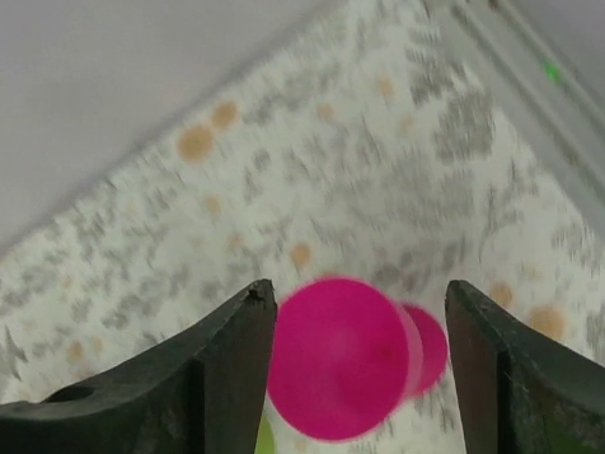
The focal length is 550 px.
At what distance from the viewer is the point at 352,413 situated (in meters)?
0.279

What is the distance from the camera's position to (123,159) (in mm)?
585

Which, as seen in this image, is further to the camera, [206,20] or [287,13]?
[287,13]

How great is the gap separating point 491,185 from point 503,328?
35.5 centimetres

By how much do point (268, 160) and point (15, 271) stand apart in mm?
306

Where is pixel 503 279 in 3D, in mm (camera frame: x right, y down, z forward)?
(158, 41, 415)

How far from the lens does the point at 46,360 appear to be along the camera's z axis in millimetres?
574

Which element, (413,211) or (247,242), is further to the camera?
(247,242)

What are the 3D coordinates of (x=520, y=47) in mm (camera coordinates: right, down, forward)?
(187, -154, 451)

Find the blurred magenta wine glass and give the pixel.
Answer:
[333,357]

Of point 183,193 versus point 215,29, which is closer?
point 215,29

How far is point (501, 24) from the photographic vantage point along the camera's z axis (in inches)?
18.22

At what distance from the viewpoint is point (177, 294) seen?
52.9 cm

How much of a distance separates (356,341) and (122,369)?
21.1 cm

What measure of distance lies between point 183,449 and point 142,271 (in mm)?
491

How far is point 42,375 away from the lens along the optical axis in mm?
572

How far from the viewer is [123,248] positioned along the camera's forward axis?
0.563 meters

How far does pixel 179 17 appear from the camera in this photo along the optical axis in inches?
18.23
